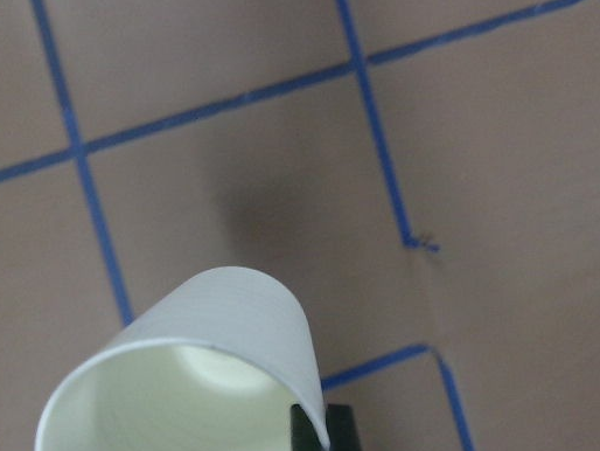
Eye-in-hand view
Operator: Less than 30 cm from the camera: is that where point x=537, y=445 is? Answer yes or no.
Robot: No
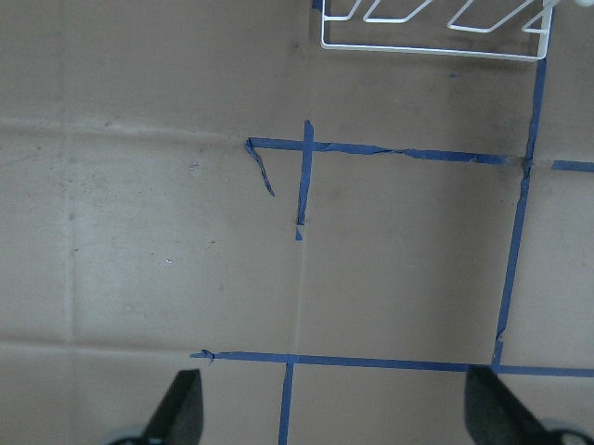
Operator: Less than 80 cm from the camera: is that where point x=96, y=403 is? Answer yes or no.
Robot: Yes
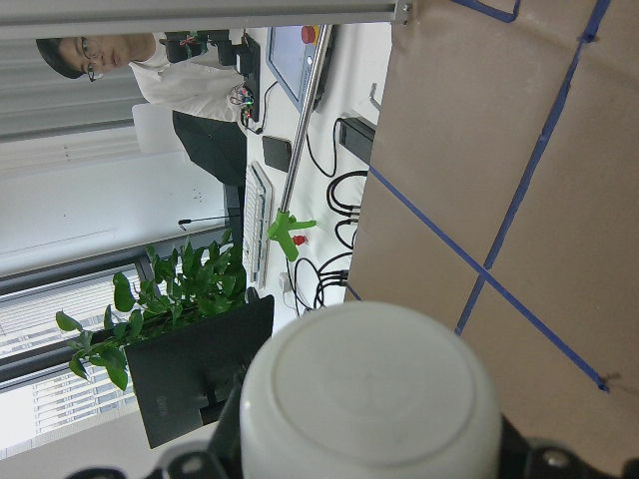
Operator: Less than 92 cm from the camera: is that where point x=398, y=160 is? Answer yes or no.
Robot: Yes
